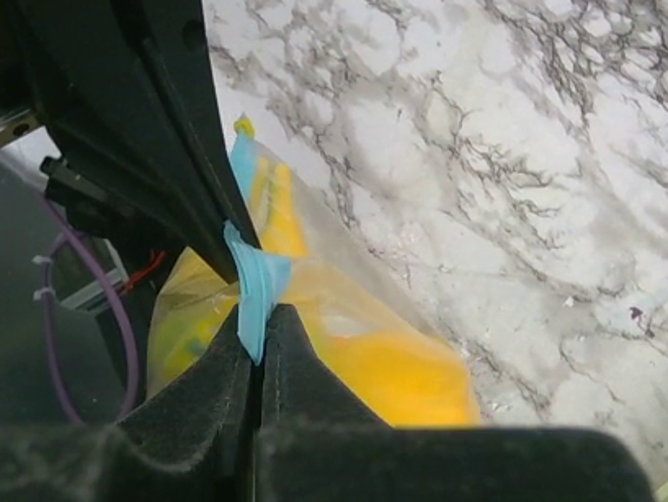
Distance of point (588,309) relative to point (222,92)? No need to be exact. Use a full sentence. Answer: The real-world distance between point (222,92) and point (588,309) is approximately 15 inches.
is point (90,468) more distant from the lens than point (222,92)
Answer yes or no. Answer: No.
Estimate the camera's range to point (521,288). No need to be exact. Use a full sentence. Answer: The camera sees point (521,288) at a depth of 20 inches.
What's the camera depth reading for point (71,244)? No need to be exact. Use a full sentence. Answer: Seen from the camera, point (71,244) lies at a depth of 23 inches.
dist point (90,468) to point (521,288)? No need to be exact. Use a full sentence. Answer: The distance from point (90,468) to point (521,288) is 19 inches.
